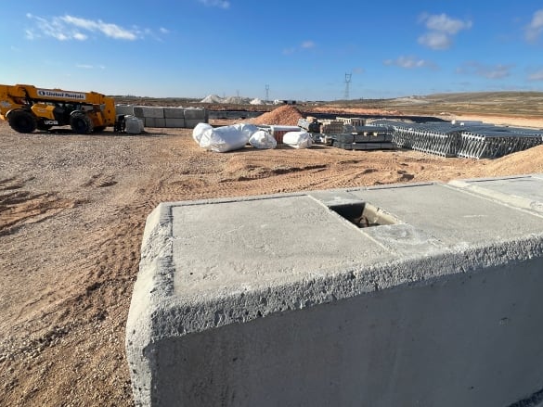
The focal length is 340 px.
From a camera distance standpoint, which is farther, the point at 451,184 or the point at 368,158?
the point at 368,158

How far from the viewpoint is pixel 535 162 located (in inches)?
327

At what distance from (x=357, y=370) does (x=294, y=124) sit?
22.7 meters

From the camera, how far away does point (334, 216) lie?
2.45 meters

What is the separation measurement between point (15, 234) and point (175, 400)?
5.41 m

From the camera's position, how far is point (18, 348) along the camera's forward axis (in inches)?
119

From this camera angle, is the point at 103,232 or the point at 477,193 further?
the point at 103,232

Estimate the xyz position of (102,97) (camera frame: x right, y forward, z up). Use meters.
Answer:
(-8.47, 17.58, 5.32)

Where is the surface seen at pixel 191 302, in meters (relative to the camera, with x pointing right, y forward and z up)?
(-0.31, 1.36, -0.39)

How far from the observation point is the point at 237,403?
1484 millimetres

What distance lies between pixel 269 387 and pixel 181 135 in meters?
18.1

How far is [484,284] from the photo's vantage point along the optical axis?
1769 mm

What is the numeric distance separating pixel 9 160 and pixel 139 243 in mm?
8267

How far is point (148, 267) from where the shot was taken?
176cm

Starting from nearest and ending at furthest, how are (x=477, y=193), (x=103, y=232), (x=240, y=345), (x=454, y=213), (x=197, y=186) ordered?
(x=240, y=345) < (x=454, y=213) < (x=477, y=193) < (x=103, y=232) < (x=197, y=186)

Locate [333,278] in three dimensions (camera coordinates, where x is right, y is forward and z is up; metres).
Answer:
(0.28, 1.54, -0.34)

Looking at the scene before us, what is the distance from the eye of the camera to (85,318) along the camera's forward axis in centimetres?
342

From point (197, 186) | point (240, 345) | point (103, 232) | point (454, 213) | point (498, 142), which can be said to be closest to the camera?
point (240, 345)

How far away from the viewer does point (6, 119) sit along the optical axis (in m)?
16.6

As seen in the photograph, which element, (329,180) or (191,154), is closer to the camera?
(329,180)

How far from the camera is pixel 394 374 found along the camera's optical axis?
1.75 metres

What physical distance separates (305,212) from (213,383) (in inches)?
54.2

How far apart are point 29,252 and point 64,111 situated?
48.0ft
